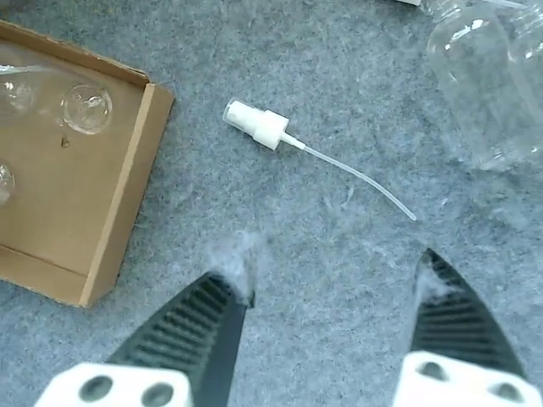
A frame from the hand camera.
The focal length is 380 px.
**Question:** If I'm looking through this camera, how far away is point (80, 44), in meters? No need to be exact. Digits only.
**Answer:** 0.28

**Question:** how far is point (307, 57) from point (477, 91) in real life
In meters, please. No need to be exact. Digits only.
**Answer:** 0.11

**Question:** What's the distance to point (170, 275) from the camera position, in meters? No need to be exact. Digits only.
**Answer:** 0.29

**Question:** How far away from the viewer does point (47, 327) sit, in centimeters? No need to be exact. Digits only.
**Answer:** 30

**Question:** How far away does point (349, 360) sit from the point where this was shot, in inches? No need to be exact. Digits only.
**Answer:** 11

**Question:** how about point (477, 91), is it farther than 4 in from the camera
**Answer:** yes

